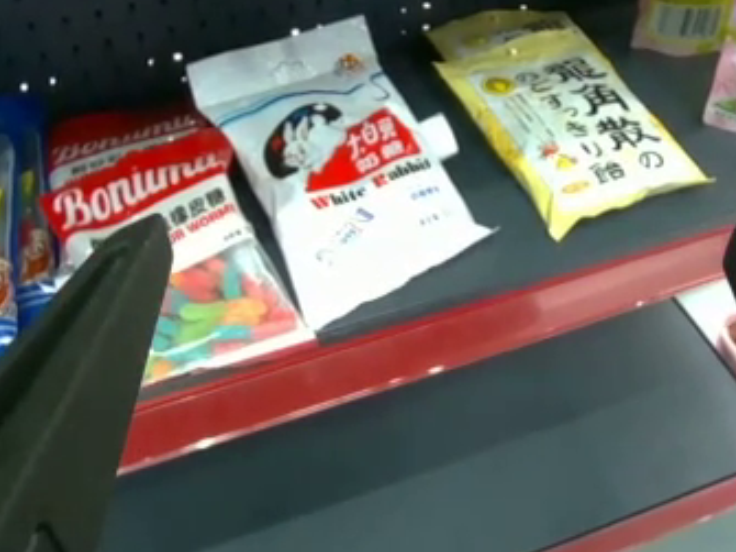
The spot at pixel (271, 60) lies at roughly 53 centimeters from the camera.
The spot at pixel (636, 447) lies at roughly 81 centimeters from the camera.
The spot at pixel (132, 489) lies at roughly 80 centimeters from the camera.
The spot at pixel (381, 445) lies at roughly 82 centimeters from the camera.
